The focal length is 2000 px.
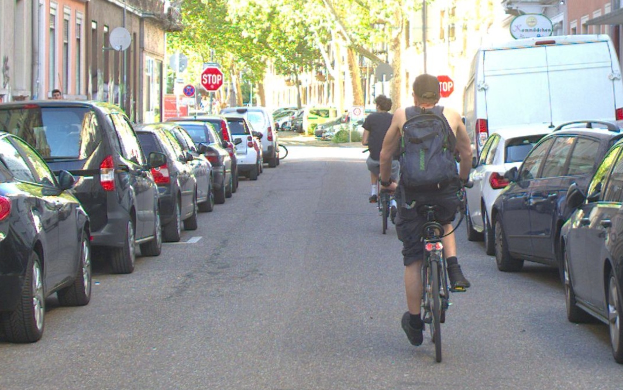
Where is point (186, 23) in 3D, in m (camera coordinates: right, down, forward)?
(-4.31, -5.85, 68.83)

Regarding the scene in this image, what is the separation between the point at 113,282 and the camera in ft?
61.6

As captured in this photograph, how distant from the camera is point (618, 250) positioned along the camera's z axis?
1209cm

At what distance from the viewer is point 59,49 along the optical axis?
42.3 meters

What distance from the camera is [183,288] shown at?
1786 centimetres

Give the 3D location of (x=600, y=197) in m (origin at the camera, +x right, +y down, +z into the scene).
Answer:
(2.09, 0.02, 14.50)

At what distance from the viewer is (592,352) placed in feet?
43.4

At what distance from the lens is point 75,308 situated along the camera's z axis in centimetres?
1633

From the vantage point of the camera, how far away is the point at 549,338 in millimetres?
14014

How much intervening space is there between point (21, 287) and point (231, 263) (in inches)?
294

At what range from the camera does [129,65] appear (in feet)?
181

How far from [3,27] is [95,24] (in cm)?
1243

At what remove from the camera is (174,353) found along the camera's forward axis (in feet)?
42.5

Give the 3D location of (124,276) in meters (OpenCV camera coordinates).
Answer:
(-1.82, 0.79, 19.54)

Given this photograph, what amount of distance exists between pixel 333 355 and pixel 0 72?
23.3 m
